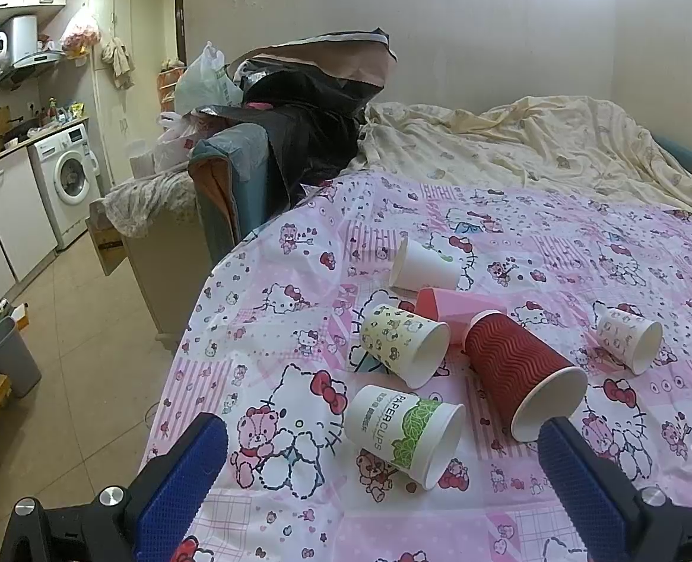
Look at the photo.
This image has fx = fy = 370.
Out of point column 496, row 376 and point column 134, row 347, which one is the farther away?
[A] point column 134, row 347
[B] point column 496, row 376

A

distance from point column 410, row 56 to point column 545, row 53?
[A] 146.5 cm
[B] 63.0 cm
[C] 41.3 cm
[D] 96.1 cm

B

How far is point column 602, row 205 located from point column 134, row 347?
[A] 90.8 cm
[B] 156.3 cm

B

What's the distance from my viewpoint to point column 620, row 99?
[A] 123.7 cm
[B] 187.6 cm
[C] 284.6 cm

A

